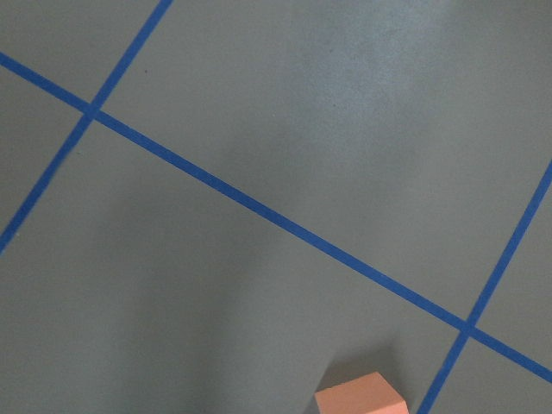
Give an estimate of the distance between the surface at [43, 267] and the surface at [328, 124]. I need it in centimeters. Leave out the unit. 28.4
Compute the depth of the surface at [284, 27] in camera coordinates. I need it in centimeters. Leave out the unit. 37.4
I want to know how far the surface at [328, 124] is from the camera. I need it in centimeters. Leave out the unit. 37.2
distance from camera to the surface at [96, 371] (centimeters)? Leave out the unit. 34.3
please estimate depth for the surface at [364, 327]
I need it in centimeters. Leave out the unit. 36.3
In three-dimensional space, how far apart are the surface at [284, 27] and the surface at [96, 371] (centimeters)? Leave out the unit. 35.3
